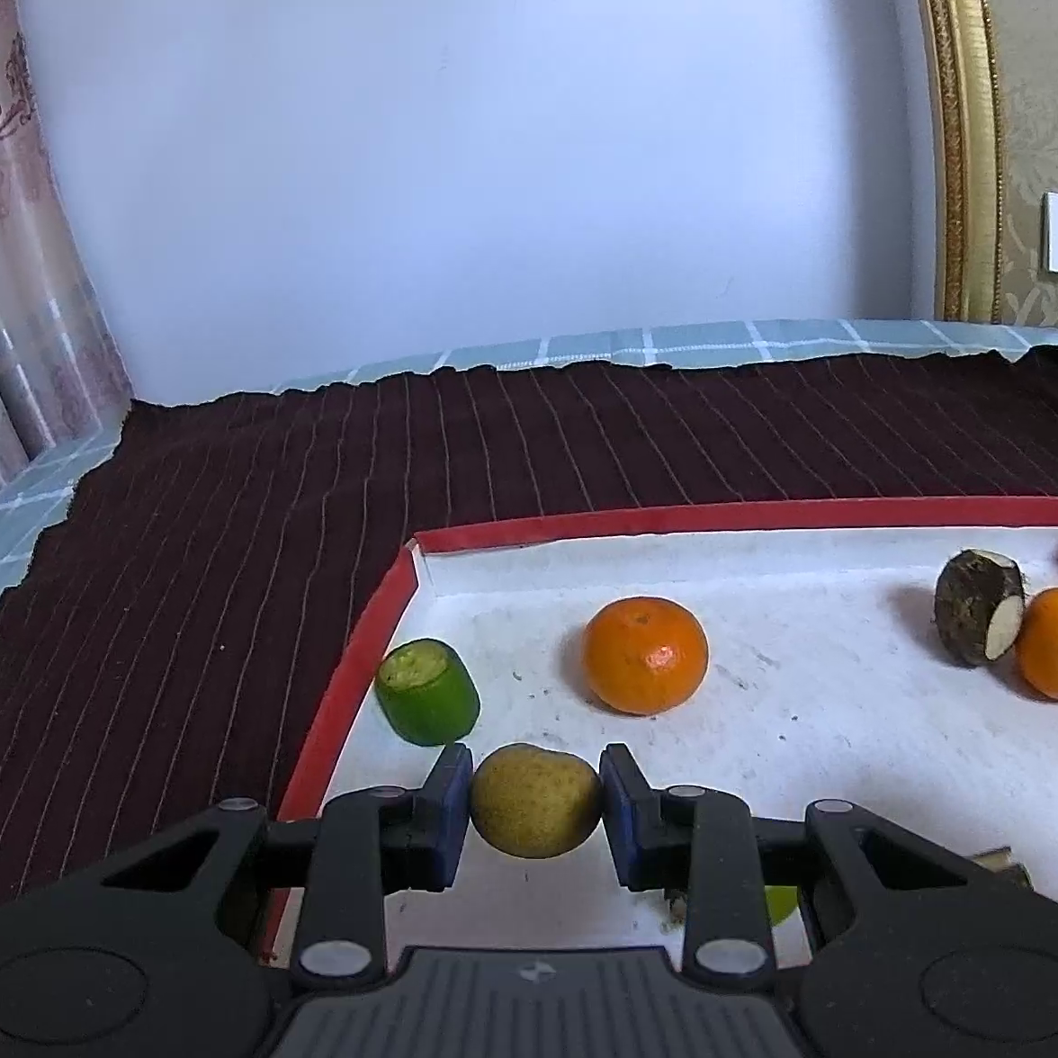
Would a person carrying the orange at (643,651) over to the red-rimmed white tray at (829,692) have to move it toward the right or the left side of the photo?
right
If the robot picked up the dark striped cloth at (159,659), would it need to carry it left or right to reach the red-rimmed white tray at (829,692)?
right
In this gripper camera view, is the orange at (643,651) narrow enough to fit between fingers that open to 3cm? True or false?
false
